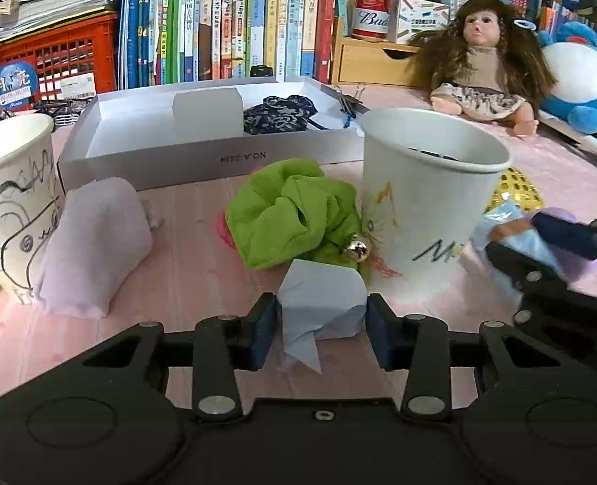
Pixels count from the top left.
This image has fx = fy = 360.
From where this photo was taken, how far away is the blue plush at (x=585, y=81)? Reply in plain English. Somewhere near 379 mm.
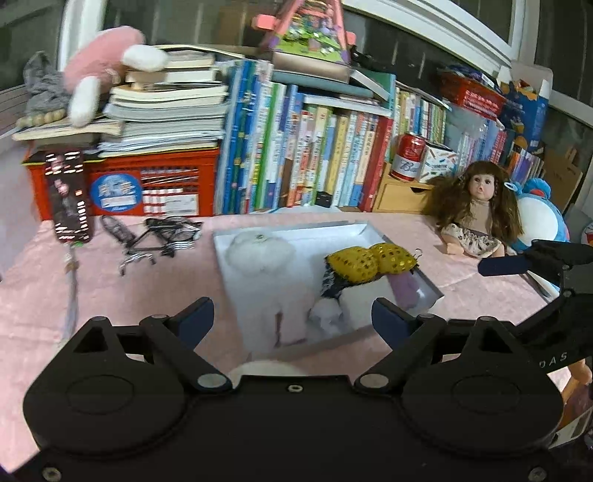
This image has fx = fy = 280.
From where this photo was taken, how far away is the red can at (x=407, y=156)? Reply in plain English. Somewhere near 589 mm.
